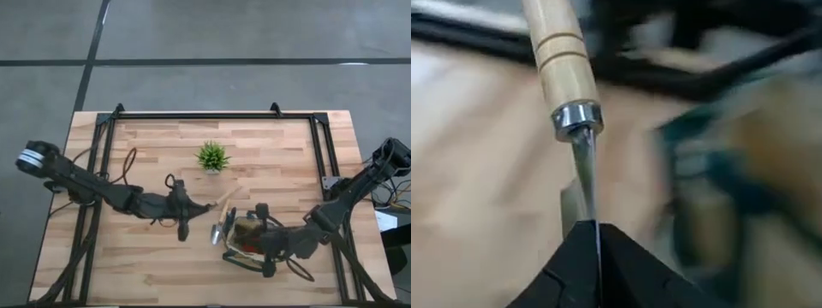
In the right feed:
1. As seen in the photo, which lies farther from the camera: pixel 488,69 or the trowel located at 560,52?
pixel 488,69
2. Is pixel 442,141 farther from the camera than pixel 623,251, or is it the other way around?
pixel 442,141
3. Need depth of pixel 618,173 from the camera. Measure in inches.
17.9 in
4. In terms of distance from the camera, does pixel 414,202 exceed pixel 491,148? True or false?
false
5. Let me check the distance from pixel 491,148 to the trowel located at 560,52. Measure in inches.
13.8 in
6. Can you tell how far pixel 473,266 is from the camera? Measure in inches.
11.9 in
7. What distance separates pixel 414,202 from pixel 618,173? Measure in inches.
8.7 in
